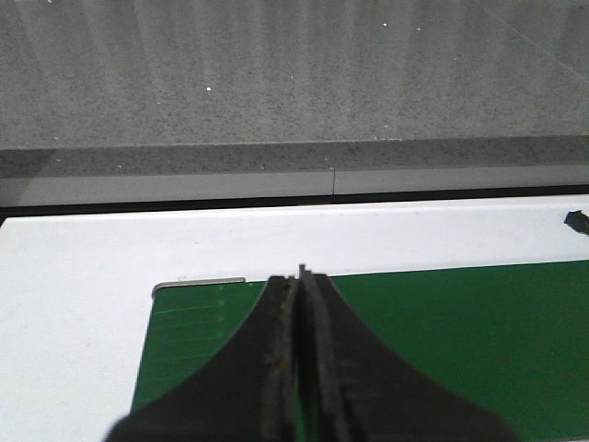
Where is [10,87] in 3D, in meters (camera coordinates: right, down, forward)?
(-0.399, -0.158, 0.637)

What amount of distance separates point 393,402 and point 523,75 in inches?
28.19

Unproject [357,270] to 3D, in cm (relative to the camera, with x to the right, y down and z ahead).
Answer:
(6.8, 7.6, 49.6)

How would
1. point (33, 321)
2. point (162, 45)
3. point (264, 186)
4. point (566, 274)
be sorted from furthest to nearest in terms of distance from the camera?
point (162, 45)
point (264, 186)
point (33, 321)
point (566, 274)

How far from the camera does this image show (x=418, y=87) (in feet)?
2.09

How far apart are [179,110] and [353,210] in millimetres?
258

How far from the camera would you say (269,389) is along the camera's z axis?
67 millimetres

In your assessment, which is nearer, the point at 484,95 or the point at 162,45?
the point at 484,95

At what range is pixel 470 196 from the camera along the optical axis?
0.60 metres

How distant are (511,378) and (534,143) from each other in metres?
0.32

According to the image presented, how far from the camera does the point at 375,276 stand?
0.40 meters

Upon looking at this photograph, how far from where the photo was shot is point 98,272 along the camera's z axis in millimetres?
493

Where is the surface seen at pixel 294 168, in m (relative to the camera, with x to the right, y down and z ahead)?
(-0.002, -0.040, 0.548)

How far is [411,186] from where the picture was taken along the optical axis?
0.59m

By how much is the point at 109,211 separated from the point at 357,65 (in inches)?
16.53

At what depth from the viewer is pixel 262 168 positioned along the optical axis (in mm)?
547

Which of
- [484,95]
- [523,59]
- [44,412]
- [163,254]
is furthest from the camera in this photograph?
[523,59]

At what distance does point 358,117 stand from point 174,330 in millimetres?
346

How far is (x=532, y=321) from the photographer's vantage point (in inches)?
14.02

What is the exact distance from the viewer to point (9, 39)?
2.607ft

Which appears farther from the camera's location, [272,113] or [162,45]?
[162,45]

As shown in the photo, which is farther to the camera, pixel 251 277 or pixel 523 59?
pixel 523 59

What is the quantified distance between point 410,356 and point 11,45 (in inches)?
31.82
